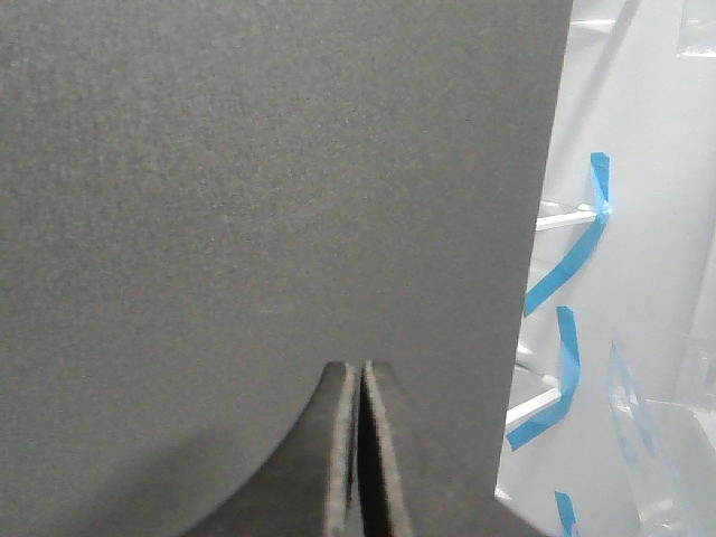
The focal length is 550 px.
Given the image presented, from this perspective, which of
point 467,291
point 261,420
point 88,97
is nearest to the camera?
point 88,97

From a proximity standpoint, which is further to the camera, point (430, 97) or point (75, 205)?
point (430, 97)

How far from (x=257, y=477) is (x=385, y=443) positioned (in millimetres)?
20

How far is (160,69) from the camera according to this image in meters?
0.187

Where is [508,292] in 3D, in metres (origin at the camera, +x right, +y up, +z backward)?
(0.093, -0.029, -0.342)

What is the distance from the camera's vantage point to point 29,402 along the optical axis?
0.617ft

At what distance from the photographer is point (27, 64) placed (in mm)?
164

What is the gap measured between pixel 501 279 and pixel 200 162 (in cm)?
20.0

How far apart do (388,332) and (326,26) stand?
151 mm

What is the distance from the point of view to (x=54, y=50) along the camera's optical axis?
168mm

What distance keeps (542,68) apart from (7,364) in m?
0.275

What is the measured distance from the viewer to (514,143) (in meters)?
0.302

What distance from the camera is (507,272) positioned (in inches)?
13.15

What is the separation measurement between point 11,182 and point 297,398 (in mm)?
150

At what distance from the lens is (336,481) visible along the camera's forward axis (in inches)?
2.85

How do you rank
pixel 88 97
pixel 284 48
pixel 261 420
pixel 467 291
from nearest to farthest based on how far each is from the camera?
pixel 88 97 → pixel 284 48 → pixel 261 420 → pixel 467 291

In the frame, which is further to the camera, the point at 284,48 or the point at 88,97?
the point at 284,48

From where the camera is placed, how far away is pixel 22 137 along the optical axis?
16.8cm

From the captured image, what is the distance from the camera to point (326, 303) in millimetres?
253

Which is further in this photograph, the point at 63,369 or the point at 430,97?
the point at 430,97

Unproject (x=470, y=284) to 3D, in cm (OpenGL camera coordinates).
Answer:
(6.4, -2.2, -31.5)

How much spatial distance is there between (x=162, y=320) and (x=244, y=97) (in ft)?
0.291

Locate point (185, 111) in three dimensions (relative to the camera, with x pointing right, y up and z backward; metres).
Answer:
(-0.061, 0.047, -0.195)
